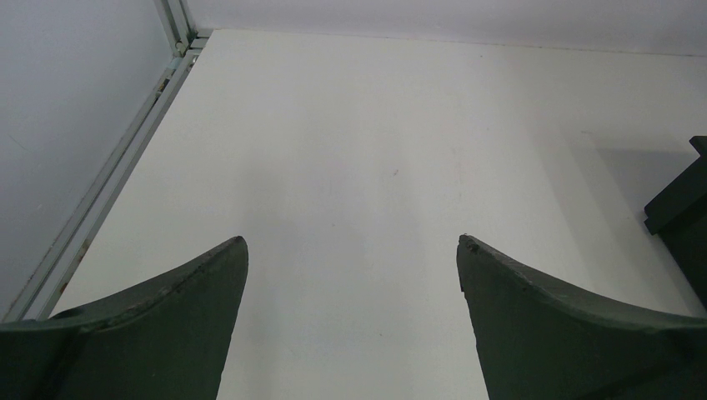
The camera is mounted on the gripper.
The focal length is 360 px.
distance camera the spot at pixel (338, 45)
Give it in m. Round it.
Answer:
I'd say 0.47 metres.
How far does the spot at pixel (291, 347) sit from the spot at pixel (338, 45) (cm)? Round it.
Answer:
About 38 centimetres, straight-line.
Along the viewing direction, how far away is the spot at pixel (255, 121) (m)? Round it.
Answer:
Approximately 0.37 metres.
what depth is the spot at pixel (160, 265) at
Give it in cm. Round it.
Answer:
That's 26 centimetres.
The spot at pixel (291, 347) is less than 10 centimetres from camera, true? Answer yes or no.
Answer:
no
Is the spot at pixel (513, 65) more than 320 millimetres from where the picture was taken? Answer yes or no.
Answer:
yes
